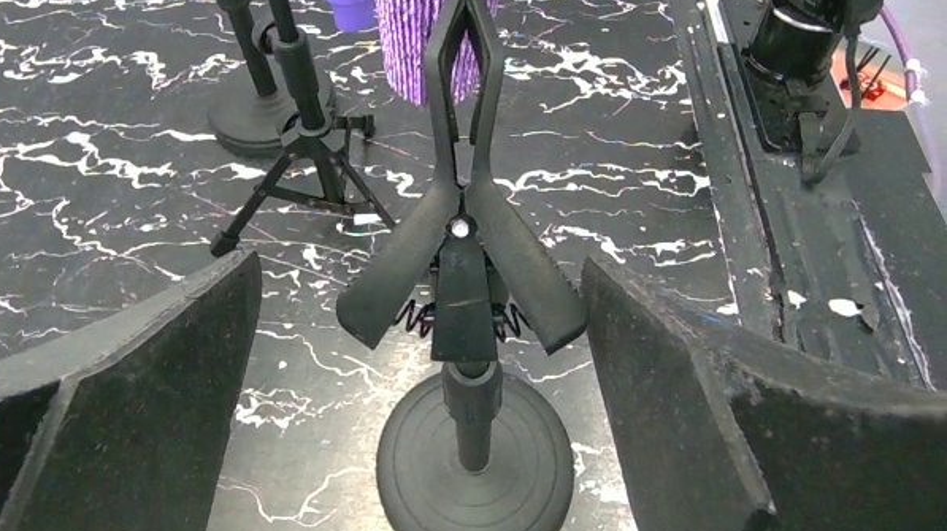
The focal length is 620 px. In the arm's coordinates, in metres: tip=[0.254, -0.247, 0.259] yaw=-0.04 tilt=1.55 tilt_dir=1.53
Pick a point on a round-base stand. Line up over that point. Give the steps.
Round-base stand: pixel (500, 514)
Where the gripper would land: (419, 266)
Error right in the picture ≈ 0.025 m
Error up in the picture ≈ -0.006 m
Picture right, in the arm's axes = (cos(yaw), sin(yaw)) = (cos(-0.04), sin(-0.04)) = (0.999, -0.040)
Picture up, in the arm's axes = (-sin(yaw), cos(yaw)) = (0.040, 0.999)
Move = error right × picture right + error up × picture up = 0.025 × (0.999, -0.040) + (-0.006) × (0.040, 0.999) = (0.025, -0.007) m
Goal = tip + move = (0.254, -0.247) + (0.025, -0.007) = (0.279, -0.254) m
Distance to move = √(0.025² + (-0.007)²) = 0.026 m
Already lined up (within 0.02 m)? 0.026 ≥ 0.02, so no
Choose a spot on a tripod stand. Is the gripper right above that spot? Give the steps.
Tripod stand: pixel (314, 133)
Where the gripper would land: (419, 266)
Error right in the picture ≈ -0.077 m
Error up in the picture ≈ 0.187 m
Picture right, in the arm's axes = (cos(yaw), sin(yaw)) = (cos(-0.04), sin(-0.04)) = (0.999, -0.040)
Picture up, in the arm's axes = (-sin(yaw), cos(yaw)) = (0.040, 0.999)
Move = error right × picture right + error up × picture up = -0.077 × (0.999, -0.040) + 0.187 × (0.040, 0.999) = (-0.069, 0.190) m
Goal = tip + move = (0.254, -0.247) + (-0.069, 0.190) = (0.185, -0.057) m
Distance to move = √((-0.069)² + 0.190²) = 0.202 m
Lined up (within 0.02 m)? 0.202 ≥ 0.02, so no
